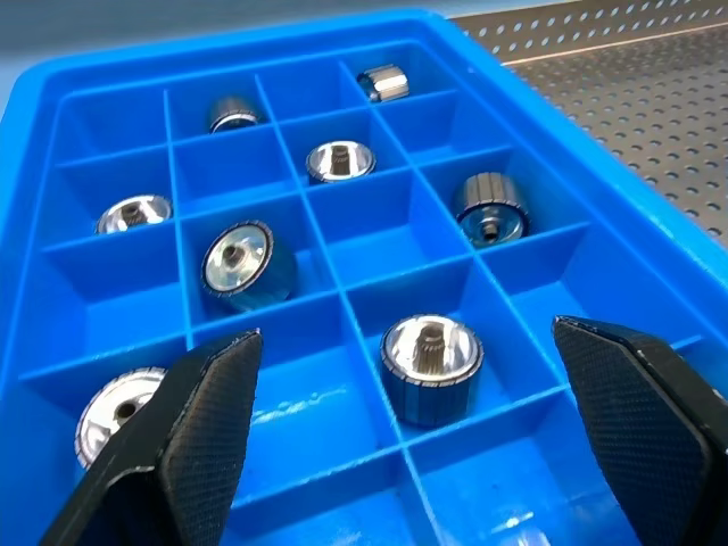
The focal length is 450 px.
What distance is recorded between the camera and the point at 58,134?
0.206 metres

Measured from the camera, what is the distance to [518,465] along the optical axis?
5.99 inches

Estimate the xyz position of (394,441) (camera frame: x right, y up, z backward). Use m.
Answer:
(0.009, -0.049, -0.134)

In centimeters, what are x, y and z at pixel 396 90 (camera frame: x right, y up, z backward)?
(1.8, 10.8, -25.9)

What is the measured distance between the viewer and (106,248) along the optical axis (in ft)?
0.586

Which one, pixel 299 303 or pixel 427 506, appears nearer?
pixel 427 506

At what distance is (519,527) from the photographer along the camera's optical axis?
0.462 feet

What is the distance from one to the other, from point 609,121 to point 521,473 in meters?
0.270

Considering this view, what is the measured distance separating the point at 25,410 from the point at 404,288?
12.7cm

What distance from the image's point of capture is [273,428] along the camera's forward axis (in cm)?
16.3

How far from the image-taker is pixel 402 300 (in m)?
0.178

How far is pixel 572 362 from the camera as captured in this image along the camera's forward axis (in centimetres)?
9.7

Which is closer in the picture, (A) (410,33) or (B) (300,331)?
(B) (300,331)

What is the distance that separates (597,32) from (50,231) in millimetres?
447

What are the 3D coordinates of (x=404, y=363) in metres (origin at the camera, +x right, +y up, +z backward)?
(0.013, -0.030, -0.154)

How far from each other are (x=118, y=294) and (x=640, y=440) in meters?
0.195

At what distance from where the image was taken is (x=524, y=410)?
138 millimetres

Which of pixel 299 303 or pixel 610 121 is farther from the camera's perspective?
pixel 610 121

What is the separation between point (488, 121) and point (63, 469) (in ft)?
0.746

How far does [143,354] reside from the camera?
0.485ft

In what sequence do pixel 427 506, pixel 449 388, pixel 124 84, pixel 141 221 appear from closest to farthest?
1. pixel 427 506
2. pixel 449 388
3. pixel 141 221
4. pixel 124 84

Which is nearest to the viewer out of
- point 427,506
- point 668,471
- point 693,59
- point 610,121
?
point 668,471

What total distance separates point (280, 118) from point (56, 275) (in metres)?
0.146
